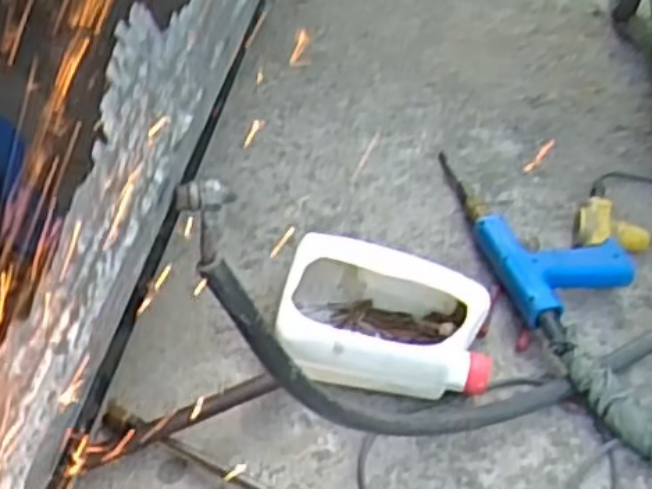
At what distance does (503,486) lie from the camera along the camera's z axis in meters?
0.915

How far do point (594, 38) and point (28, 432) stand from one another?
1301 mm

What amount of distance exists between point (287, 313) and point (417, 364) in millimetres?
151

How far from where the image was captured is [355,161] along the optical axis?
1.242 metres

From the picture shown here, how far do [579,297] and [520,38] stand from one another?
1.804 ft

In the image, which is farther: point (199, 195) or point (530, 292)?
point (530, 292)

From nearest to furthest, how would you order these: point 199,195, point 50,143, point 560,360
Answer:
1. point 50,143
2. point 199,195
3. point 560,360

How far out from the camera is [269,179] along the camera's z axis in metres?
1.209

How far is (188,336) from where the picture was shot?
3.351ft

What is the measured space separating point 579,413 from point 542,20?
78.6cm

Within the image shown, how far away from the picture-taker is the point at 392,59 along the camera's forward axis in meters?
1.408

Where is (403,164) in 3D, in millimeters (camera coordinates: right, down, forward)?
(110, -113, 1240)

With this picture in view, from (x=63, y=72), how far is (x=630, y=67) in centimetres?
120.7

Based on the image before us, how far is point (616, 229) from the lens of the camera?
1122 millimetres

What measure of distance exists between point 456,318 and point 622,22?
30.40 inches

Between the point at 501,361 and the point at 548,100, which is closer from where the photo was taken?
the point at 501,361

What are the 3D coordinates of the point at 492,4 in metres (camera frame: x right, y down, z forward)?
(0.289, -0.416, 1.524)

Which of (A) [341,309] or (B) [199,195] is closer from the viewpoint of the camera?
(B) [199,195]

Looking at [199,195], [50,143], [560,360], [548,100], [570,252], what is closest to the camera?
[50,143]

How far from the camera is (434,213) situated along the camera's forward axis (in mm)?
1179

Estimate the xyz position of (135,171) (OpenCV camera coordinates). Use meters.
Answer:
(-0.115, -0.044, 0.523)

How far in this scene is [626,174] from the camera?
1.269 metres

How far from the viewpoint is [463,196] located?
118.0cm
